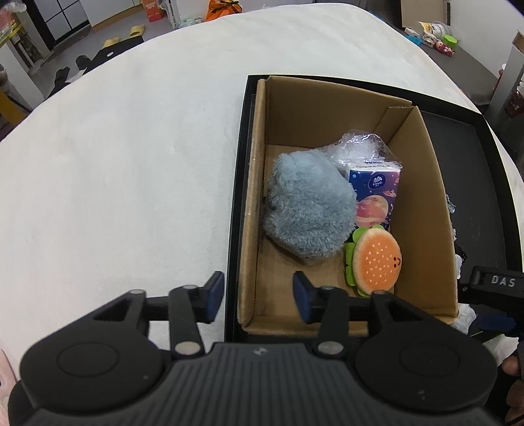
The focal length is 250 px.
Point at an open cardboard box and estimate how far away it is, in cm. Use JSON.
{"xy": [422, 183], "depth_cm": 16.7}
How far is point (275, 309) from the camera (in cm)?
19.6
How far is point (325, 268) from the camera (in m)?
0.203
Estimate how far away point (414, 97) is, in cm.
26.0
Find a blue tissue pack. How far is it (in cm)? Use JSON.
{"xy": [373, 193], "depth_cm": 18.4}
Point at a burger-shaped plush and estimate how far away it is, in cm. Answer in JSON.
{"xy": [377, 262], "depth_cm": 17.2}
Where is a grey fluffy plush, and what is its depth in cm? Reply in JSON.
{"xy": [308, 206], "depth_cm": 15.5}
